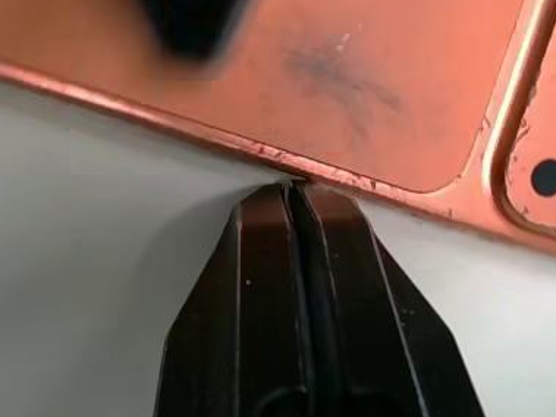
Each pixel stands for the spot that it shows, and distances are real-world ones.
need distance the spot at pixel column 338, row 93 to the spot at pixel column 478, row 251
3.9 centimeters

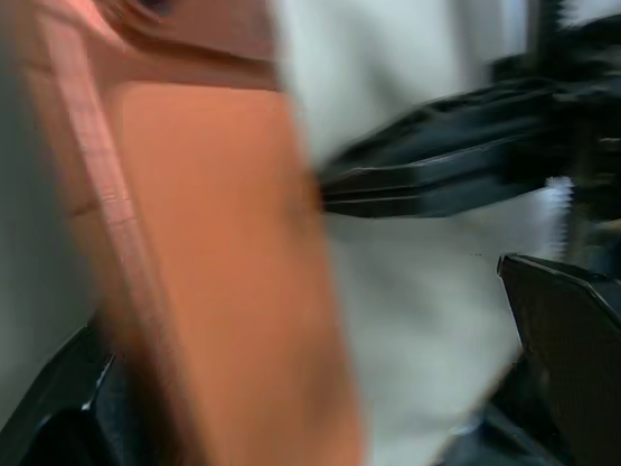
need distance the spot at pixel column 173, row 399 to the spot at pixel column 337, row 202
6.6 centimeters

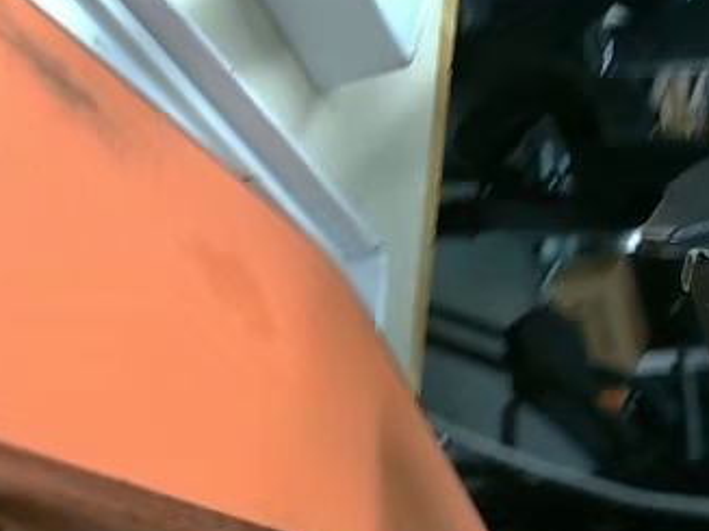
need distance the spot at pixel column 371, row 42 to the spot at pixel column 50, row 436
20.9 centimeters

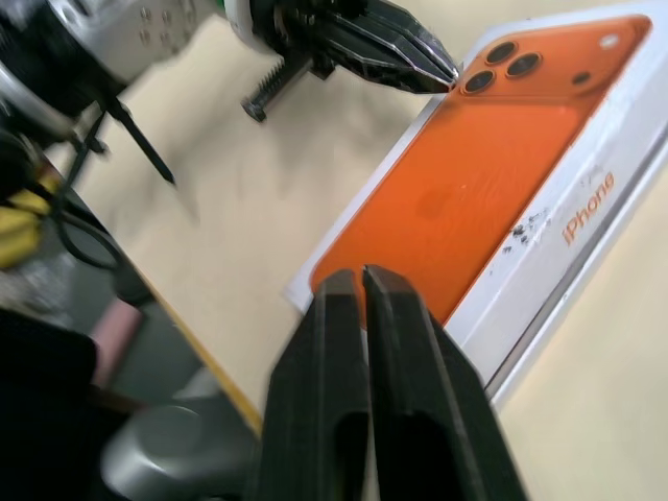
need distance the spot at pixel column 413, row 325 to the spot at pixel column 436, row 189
9.1 centimeters

